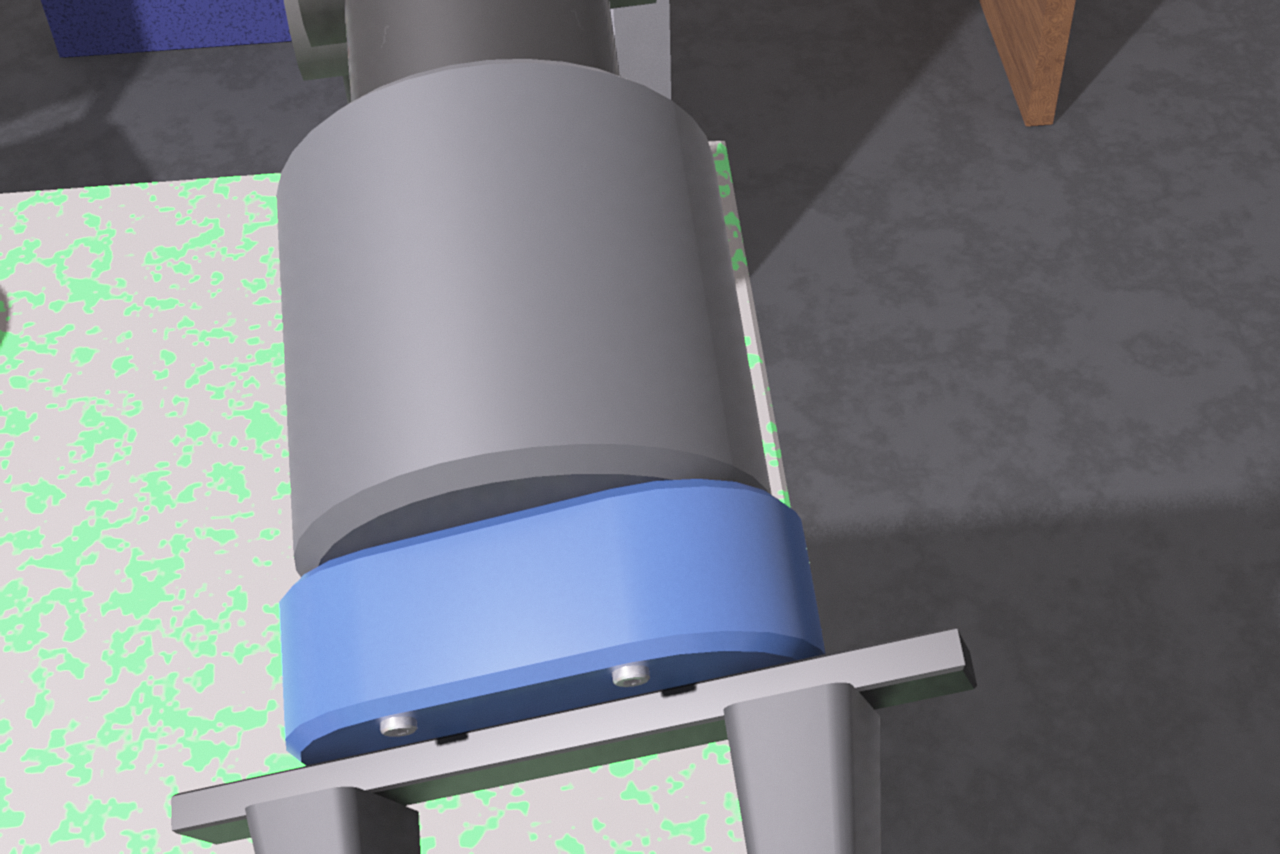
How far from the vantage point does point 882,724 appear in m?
1.45

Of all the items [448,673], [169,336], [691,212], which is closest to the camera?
[448,673]

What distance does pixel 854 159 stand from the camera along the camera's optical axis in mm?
1948

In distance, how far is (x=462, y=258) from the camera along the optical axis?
0.24 meters

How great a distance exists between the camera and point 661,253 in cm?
25.1

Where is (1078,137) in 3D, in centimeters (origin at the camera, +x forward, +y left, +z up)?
(196.3, -49.7, 32.8)

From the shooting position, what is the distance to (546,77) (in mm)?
255

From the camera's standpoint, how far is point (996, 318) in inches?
69.77

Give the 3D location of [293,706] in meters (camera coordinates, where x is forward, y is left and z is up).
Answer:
(0.245, 0.049, -0.039)

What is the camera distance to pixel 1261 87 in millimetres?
2014

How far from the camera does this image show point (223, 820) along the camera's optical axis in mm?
254

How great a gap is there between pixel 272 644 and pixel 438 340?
12.46 inches

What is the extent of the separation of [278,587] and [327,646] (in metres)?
0.31

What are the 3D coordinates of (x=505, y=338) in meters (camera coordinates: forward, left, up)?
(0.236, 0.018, 0.012)

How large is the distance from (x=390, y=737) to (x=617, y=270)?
74 mm

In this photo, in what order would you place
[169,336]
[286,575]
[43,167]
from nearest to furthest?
[286,575] → [169,336] → [43,167]

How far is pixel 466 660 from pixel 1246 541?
57.39 inches

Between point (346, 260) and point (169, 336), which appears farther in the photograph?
point (169, 336)

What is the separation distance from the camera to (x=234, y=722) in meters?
0.51

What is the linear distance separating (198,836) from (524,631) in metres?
0.07

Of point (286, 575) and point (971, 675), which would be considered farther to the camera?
point (286, 575)

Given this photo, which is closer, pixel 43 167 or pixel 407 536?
pixel 407 536

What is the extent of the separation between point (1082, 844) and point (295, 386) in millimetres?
1235
